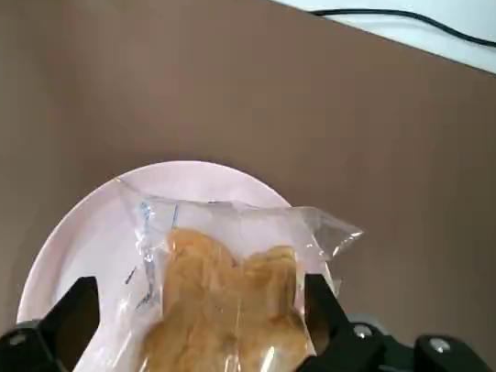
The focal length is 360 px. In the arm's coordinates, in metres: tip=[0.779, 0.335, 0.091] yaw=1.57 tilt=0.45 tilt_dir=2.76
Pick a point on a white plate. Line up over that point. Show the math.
White plate: at (91, 243)
Going straight down, the gripper lands at: (196, 275)
Error right in the image ≈ -0.063 m
Error up in the image ≈ 0.018 m
Image right, in the arm's axes = (cos(yaw), sin(yaw)) = (cos(1.57), sin(1.57)) = (0.001, 1.000)
Image up, in the arm's axes = (-sin(yaw), cos(yaw)) = (-1.000, 0.001)
Move = error right · image right + error up · image up = -0.063 · (0.001, 1.000) + 0.018 · (-1.000, 0.001) = (-0.018, -0.063) m
Target = tip + move = (0.779, 0.335) + (-0.018, -0.063) = (0.761, 0.272) m
Length of the move = √((-0.018)² + (-0.063)²) = 0.066 m
Already lined up (within 0.02 m)? 0.066 ≥ 0.02, so no
